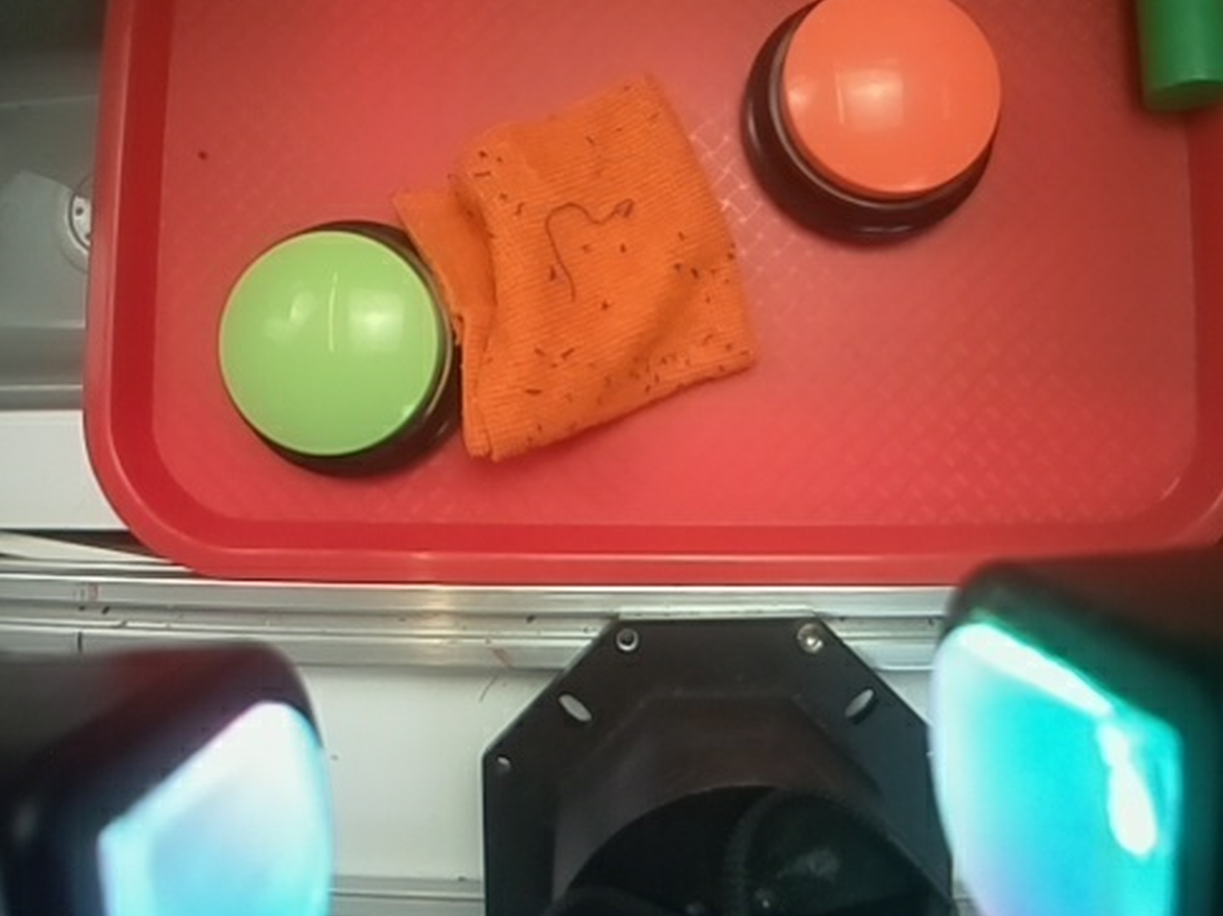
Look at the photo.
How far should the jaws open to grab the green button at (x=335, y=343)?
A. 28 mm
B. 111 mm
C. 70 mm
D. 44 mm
C.
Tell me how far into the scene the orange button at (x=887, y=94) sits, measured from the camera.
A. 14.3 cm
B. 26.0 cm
B.
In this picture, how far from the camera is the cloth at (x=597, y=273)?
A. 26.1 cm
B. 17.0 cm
A.
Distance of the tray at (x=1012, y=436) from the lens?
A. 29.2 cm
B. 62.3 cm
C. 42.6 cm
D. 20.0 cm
A.
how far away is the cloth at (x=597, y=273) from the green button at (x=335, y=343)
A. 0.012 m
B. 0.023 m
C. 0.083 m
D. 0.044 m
C.
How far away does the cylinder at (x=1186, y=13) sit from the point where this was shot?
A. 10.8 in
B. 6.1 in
A.
